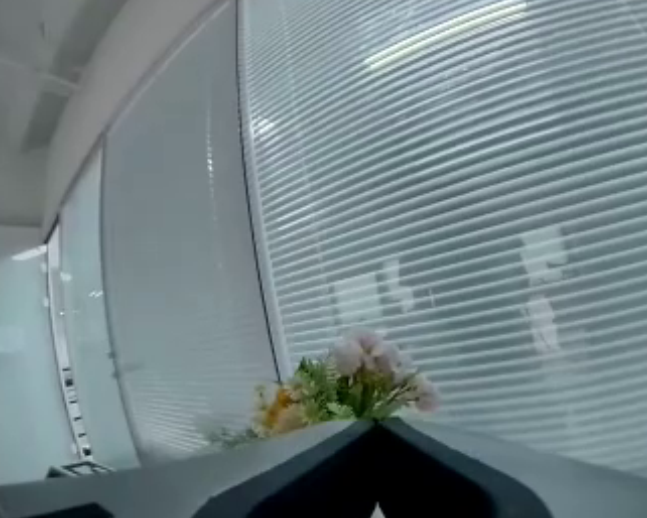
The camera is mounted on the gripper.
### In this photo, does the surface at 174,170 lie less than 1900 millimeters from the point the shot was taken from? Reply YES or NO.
YES

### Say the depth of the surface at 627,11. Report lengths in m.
0.263 meters

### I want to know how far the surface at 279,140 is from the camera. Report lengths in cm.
69.3 centimeters

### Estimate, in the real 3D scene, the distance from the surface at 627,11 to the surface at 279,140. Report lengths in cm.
75.4 centimeters

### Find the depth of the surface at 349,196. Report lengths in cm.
58.1 centimeters

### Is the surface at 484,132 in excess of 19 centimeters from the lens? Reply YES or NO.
YES

